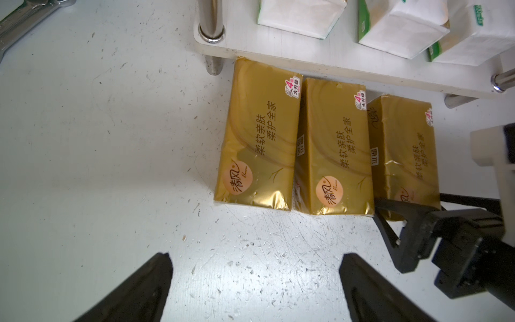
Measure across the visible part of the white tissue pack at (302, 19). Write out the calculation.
Actual span: about 9.2 cm
Opposite edges: (257, 19), (337, 19)
Apparent span = 337 - 257 = 80 px
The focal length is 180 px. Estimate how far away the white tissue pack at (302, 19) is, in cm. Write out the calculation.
Distance from the camera = focal length * actual span / apparent span = 180 * 9.2 / 80 = 20.7 cm
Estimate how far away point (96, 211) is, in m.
0.215
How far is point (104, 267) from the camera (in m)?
0.208
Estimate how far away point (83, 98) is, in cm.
23.0
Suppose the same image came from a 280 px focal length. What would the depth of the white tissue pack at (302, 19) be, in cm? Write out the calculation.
Distance from the camera = focal length * actual span / apparent span = 280 * 9.2 / 80 = 32.2 cm
